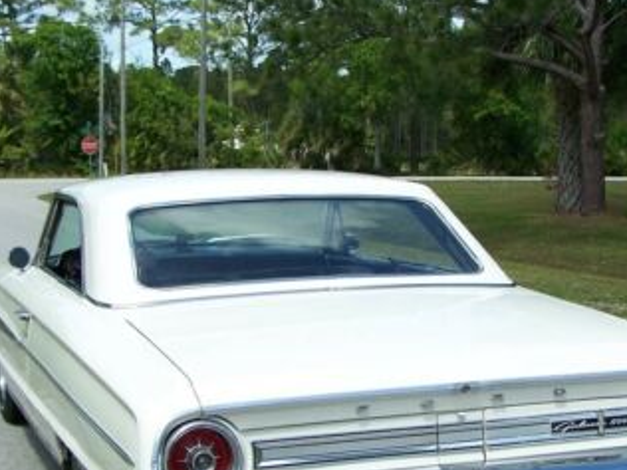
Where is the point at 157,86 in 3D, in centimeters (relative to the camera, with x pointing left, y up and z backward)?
(861, 822, -7081)

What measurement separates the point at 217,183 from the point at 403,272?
36.4 inches

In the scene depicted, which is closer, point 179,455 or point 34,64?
point 179,455

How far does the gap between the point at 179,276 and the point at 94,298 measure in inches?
14.0

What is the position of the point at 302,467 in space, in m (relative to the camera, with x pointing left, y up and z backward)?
(0.03, -0.70, -3.79)

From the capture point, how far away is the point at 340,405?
12.4 ft

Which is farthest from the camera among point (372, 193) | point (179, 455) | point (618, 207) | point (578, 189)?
point (618, 207)

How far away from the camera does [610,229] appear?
26.8 metres

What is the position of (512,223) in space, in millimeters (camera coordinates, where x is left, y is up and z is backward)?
(-4544, 270, -28850)

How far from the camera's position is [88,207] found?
5.51 metres

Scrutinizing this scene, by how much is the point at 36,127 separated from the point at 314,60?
5055cm

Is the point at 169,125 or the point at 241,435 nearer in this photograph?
the point at 241,435

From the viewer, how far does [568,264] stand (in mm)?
21695

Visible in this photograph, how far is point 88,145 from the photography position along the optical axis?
5324 cm

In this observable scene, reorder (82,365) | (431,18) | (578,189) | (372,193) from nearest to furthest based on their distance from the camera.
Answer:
(82,365), (372,193), (431,18), (578,189)

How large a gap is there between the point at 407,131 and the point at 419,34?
169 ft

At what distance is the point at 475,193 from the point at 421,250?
133ft

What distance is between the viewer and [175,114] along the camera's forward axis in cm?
6884

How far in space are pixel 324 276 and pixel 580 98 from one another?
24.6m

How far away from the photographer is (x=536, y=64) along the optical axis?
84.5 ft

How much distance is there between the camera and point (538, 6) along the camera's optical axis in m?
22.9

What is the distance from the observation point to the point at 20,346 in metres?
5.93

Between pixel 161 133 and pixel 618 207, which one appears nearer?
pixel 618 207
